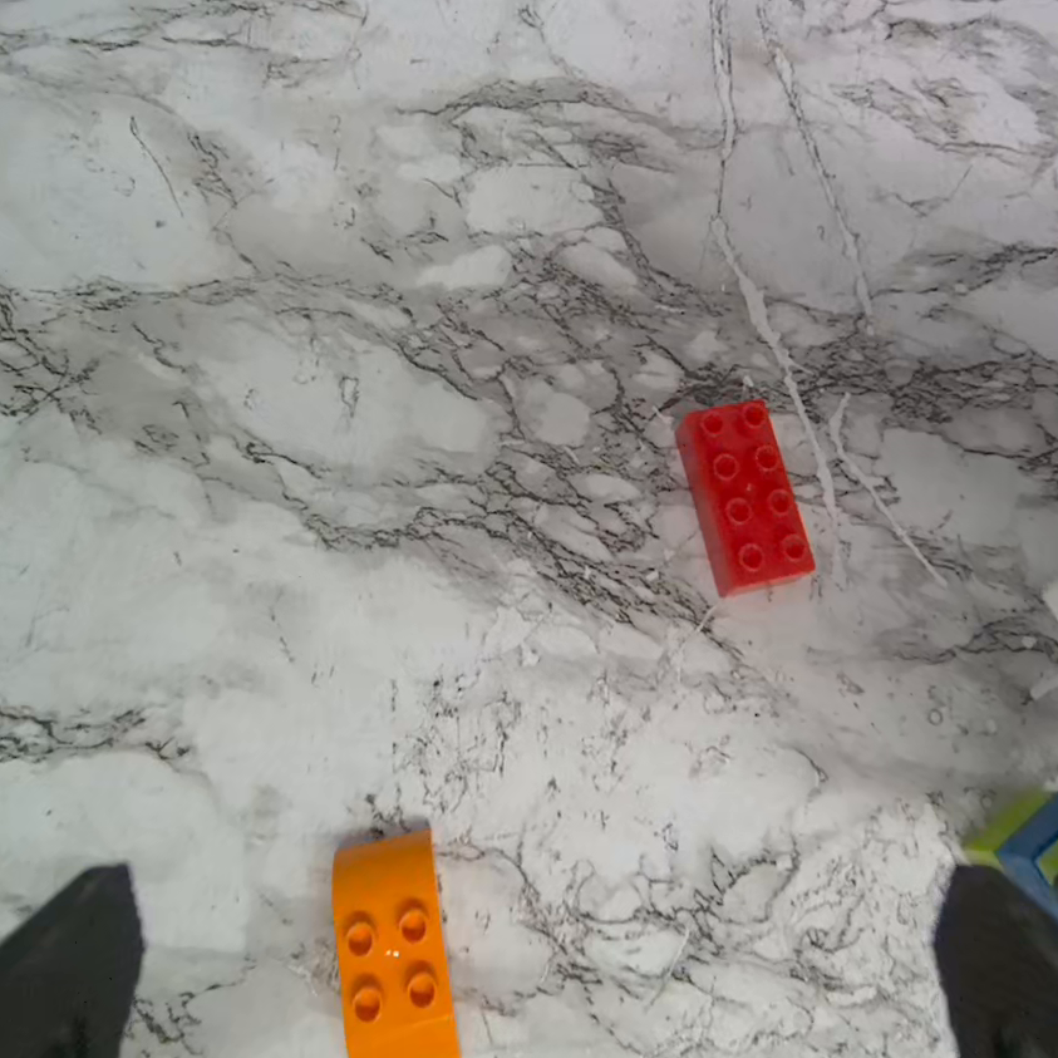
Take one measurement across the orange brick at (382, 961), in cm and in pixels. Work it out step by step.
Physical span ≈ 3.1 cm
Edge pixels: (339, 967), (445, 953)
Span in the image = √((445 − 339)² + (967 − 953)²) = 107 px
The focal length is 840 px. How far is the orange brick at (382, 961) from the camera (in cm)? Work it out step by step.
Depth = focal length × physical span / span in the image = 840 × 3.1 / 107 = 24.3 cm
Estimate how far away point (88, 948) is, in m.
0.086
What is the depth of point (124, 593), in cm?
29.3
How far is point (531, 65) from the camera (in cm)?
37.9
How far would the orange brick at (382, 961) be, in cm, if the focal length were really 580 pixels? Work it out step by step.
Depth = focal length × physical span / span in the image = 580 × 3.1 / 107 = 16.8 cm
